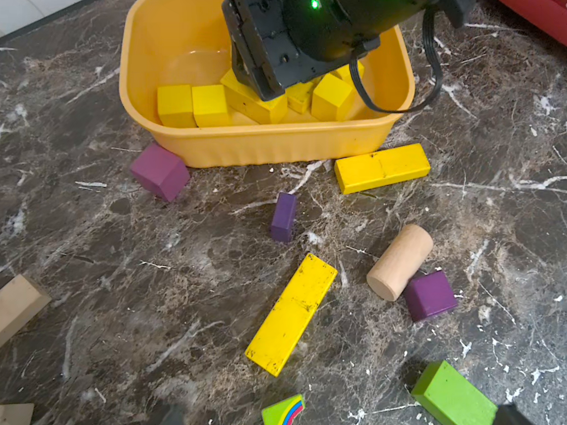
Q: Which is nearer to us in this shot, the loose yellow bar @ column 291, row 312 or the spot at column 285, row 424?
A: spot at column 285, row 424
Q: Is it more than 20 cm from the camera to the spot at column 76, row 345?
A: Yep.
